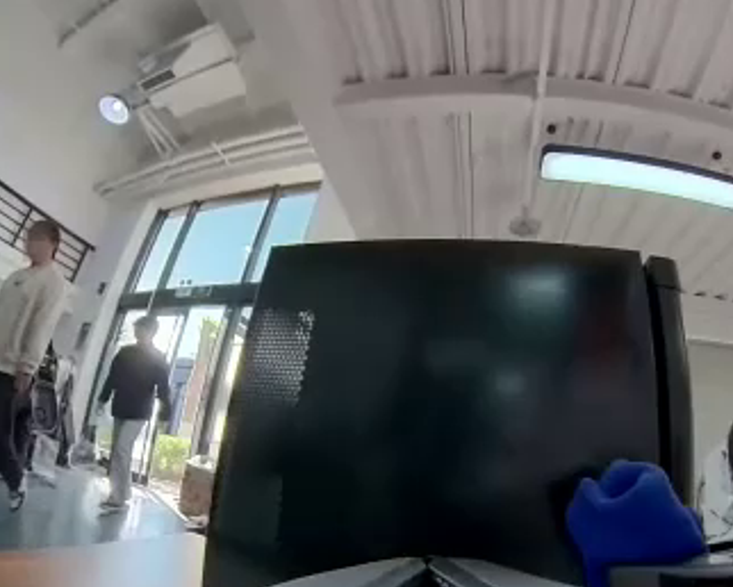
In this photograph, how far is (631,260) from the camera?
0.25m

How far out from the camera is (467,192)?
2459mm

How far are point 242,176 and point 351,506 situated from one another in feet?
18.77

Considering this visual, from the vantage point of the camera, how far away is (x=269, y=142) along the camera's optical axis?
493.7 cm

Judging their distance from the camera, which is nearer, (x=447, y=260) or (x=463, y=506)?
(x=463, y=506)

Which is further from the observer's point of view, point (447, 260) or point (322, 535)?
point (447, 260)

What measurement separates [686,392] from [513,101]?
5.930ft

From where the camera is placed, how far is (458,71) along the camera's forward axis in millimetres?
1726

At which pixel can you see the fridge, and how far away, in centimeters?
(429, 397), 24.1 centimeters

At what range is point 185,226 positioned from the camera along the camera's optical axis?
18.666ft

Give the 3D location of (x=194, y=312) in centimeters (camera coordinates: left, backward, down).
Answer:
(238.0, -472.7, 18.6)

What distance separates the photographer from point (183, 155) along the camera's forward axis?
5311mm

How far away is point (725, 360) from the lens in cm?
261.2

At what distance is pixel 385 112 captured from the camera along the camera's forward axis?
1.84 m

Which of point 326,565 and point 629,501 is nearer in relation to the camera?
point 629,501

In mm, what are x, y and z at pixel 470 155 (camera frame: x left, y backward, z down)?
(-628, -2180, -903)

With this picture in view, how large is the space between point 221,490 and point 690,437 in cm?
37.5

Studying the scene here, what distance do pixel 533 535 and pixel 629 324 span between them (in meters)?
0.18
